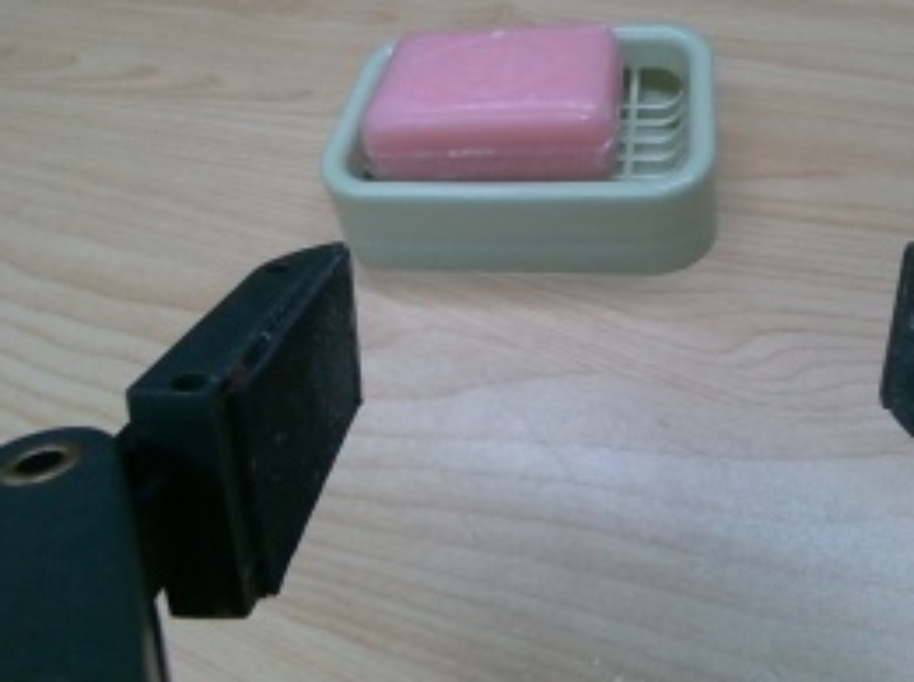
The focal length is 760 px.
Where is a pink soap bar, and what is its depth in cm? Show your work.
Position in the image: (492, 110)
Opposite edges: (372, 103), (618, 103)
Apparent size = 618 − 372 = 246 px
Physical size ≈ 7.6 cm
Distance = focal length × physical size ÷ apparent size = 760 × 7.6 ÷ 246 = 23.5 cm
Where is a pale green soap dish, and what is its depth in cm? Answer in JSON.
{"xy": [628, 225], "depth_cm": 21.9}
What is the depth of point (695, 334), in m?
0.218
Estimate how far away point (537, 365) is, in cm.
21.7
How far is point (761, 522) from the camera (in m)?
0.182
